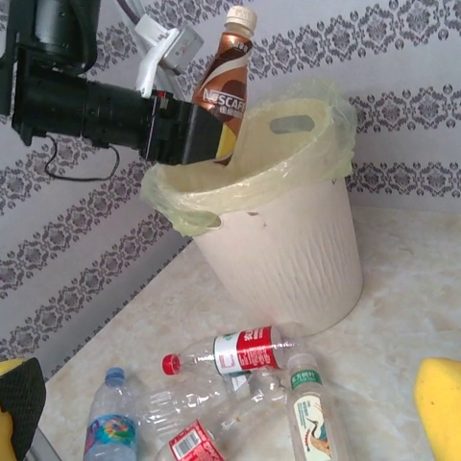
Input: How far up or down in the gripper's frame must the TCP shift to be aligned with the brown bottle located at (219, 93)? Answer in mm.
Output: 35 up
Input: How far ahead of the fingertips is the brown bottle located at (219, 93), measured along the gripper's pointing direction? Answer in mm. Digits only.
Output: 338
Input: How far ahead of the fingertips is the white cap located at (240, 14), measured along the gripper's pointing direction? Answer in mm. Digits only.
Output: 367
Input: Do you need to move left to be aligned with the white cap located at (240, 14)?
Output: no
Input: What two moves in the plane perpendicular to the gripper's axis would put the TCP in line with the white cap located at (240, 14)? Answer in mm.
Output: 15 right, 107 up
